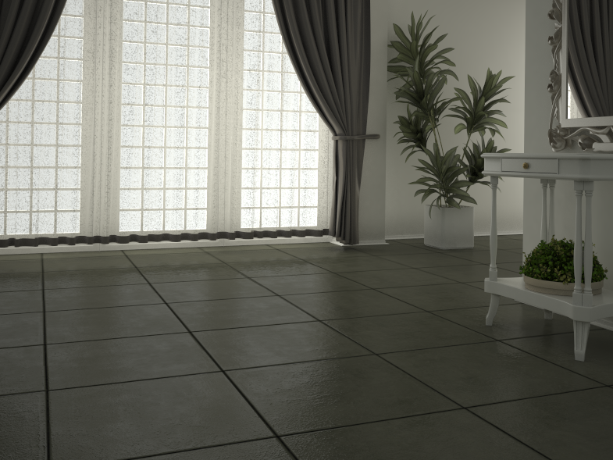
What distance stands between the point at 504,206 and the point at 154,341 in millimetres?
4863

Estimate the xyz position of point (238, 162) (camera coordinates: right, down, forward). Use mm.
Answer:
(-553, -548, 5614)

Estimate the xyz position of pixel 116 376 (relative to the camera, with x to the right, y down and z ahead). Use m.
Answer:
(-0.66, 0.50, 2.51)

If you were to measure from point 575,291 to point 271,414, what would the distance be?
4.34ft

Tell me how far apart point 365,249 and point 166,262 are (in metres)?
1.68

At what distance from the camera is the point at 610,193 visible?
317cm

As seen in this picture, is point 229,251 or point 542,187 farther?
point 229,251

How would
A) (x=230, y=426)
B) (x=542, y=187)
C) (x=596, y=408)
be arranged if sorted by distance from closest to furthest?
(x=230, y=426) < (x=596, y=408) < (x=542, y=187)

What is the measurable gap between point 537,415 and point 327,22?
409cm

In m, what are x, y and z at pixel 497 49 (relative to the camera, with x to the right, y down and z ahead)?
(1.94, -1.82, 6.76)

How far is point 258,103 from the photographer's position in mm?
5525

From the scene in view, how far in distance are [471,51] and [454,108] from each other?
2.71ft

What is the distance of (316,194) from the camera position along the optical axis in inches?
229

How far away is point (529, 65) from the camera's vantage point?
3.63m

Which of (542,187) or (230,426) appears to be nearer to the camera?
(230,426)

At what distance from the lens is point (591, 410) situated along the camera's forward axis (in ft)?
7.22

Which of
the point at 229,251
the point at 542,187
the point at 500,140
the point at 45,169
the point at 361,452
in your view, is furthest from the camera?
the point at 500,140

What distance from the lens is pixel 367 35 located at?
5705 mm

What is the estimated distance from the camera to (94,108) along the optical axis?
5107mm

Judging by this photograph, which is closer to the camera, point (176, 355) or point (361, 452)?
point (361, 452)

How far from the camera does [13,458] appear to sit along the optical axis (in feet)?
6.12

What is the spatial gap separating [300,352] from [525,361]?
2.87ft

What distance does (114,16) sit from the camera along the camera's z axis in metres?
5.07
